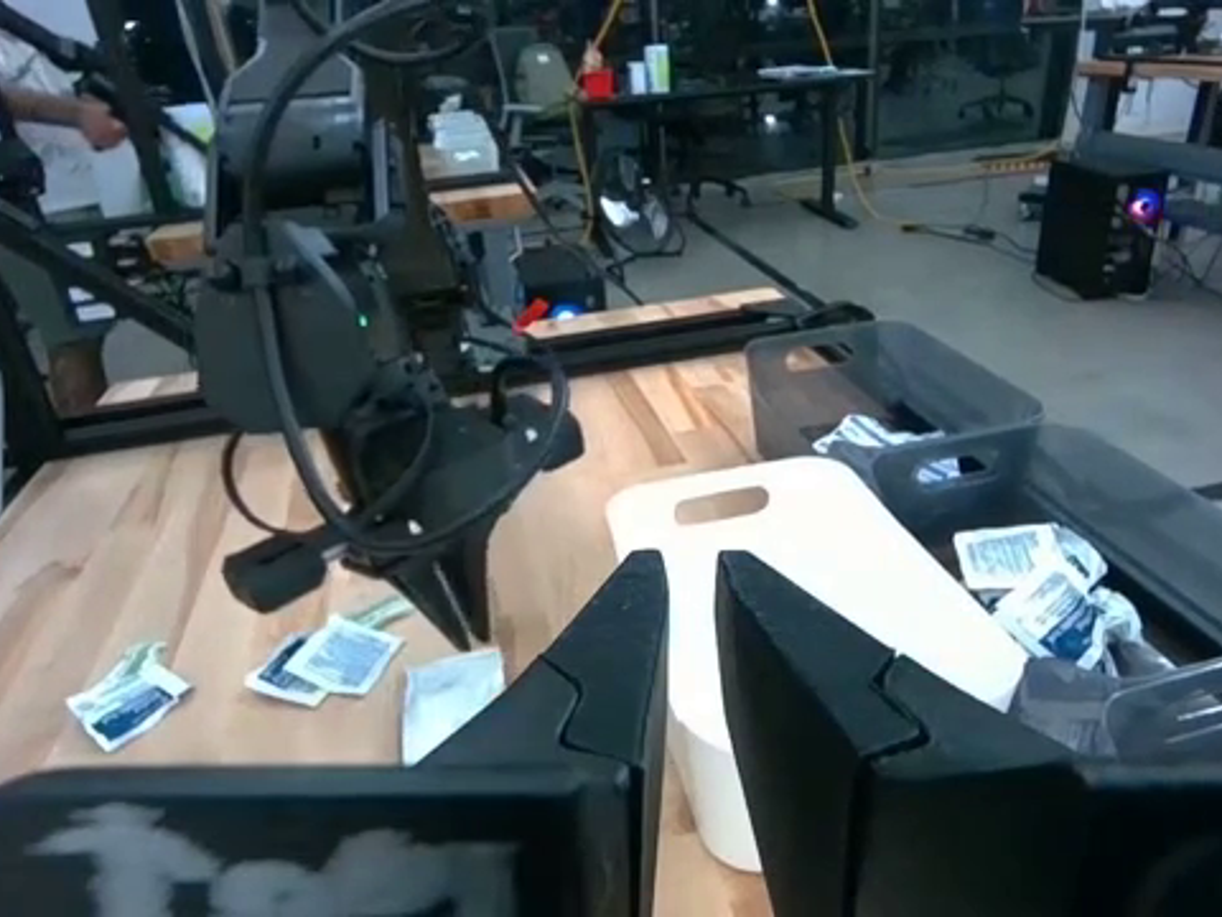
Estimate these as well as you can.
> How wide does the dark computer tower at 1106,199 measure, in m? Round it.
Roughly 0.4 m
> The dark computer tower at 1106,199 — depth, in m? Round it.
Roughly 2.9 m
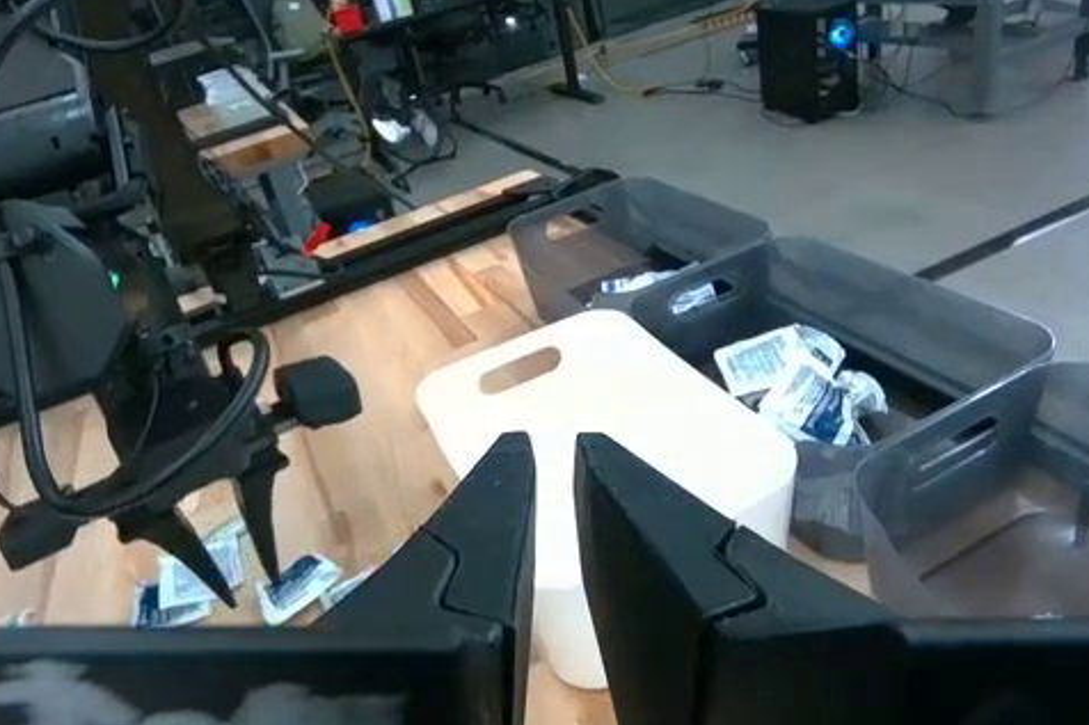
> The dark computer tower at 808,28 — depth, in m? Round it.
Roughly 3.0 m
